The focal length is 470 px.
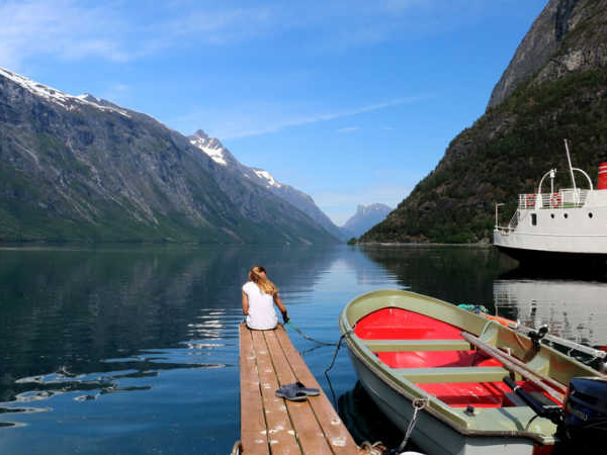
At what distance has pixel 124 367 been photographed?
51.0ft

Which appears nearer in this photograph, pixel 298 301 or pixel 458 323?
pixel 458 323

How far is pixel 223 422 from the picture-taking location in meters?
10.8

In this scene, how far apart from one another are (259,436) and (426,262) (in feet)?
222

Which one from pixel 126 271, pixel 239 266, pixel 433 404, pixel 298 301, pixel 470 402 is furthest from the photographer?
pixel 239 266

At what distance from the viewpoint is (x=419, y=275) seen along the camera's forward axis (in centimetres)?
5010

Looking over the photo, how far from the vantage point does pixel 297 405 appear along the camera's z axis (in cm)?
854

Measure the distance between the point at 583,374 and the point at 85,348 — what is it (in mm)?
16706

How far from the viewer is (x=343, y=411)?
471 inches

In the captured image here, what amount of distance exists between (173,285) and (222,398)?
30.9 m

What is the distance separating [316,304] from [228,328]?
965 cm

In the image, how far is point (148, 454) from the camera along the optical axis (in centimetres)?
913

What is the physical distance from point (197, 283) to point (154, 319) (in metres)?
19.0

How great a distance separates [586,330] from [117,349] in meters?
20.9

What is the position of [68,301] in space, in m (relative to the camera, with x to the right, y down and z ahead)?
(-15.35, 4.86, 30.44)

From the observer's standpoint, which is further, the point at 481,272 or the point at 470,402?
the point at 481,272

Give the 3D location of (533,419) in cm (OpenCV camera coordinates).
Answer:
(339, 283, 698)

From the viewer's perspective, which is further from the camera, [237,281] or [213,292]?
[237,281]

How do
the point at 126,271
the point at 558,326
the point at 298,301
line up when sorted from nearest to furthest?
the point at 558,326
the point at 298,301
the point at 126,271

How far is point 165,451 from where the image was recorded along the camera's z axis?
30.5ft

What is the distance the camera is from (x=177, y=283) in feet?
143

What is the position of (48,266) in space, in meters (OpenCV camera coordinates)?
(-33.36, 5.10, 60.87)

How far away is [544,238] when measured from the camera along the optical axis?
5071 centimetres
